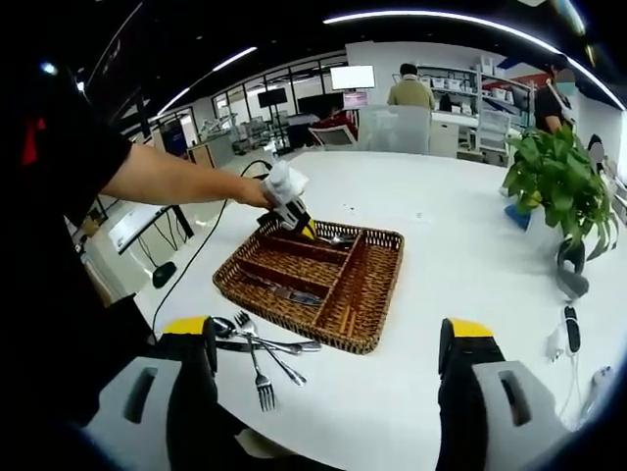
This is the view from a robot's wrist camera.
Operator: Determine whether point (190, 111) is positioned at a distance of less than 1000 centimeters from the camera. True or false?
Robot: true
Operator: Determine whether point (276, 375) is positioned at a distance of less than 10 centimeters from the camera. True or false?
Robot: false
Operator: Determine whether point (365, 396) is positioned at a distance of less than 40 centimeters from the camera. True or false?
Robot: true
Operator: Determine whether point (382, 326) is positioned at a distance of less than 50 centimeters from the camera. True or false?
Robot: true
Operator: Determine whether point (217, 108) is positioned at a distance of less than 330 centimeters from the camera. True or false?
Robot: false
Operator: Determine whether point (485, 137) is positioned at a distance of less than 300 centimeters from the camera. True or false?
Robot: true
